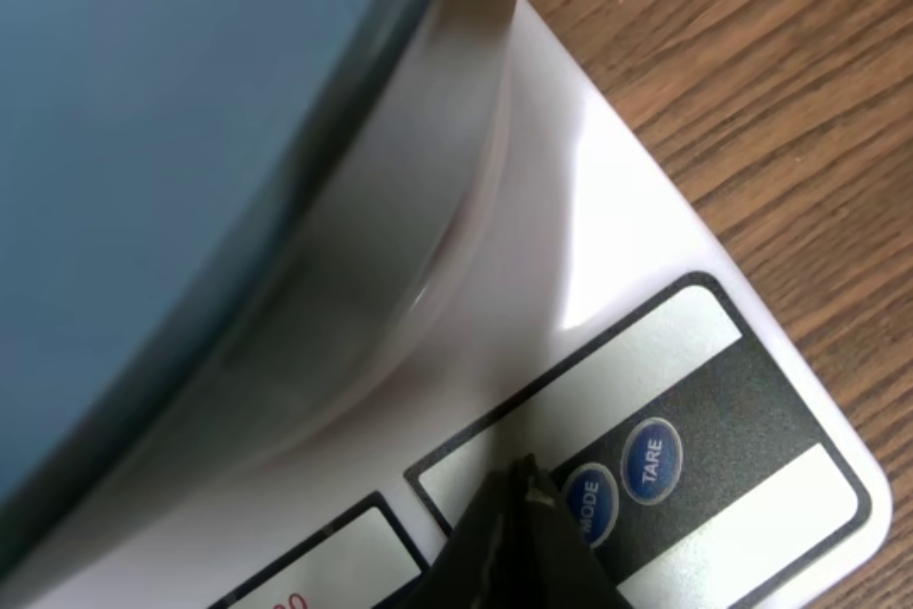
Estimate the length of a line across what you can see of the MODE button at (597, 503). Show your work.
Physical size ≈ 1.3 cm
Opposite edges: (579, 467), (611, 532)
Size in the image = sqrt((611 - 579)^2 + (532 - 467)^2) = 72 px
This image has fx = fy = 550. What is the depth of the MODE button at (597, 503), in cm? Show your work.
Depth = focal length * physical size / size in the image = 550 * 1.3 / 72 = 9.9 cm
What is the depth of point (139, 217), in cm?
9.2
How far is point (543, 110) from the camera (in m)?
0.11
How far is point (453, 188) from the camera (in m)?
0.11
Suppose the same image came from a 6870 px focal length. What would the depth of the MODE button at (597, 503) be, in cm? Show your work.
Depth = focal length * physical size / size in the image = 6870 * 1.3 / 72 = 124.0 cm
